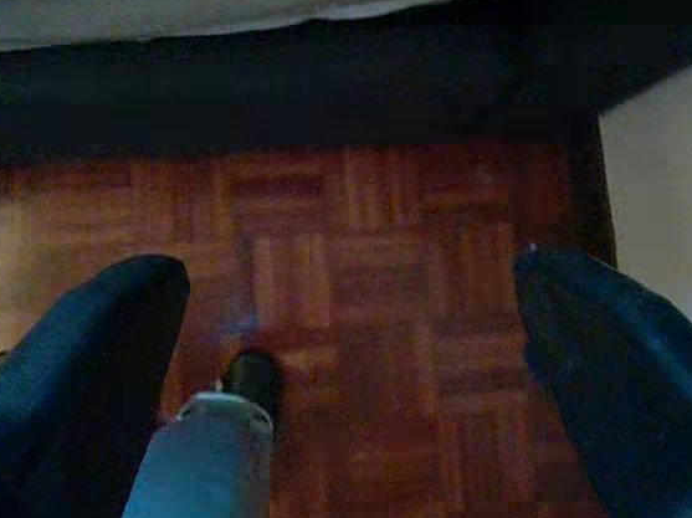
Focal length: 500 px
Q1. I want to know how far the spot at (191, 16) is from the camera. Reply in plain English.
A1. The spot at (191, 16) lies at roughly 39.5 cm from the camera.

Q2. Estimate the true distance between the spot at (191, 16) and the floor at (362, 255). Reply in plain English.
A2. Taking depth into account, the spot at (191, 16) and the floor at (362, 255) are 38.5 cm apart.

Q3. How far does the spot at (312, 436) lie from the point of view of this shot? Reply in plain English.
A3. From the lens, the spot at (312, 436) is about 70.0 cm away.

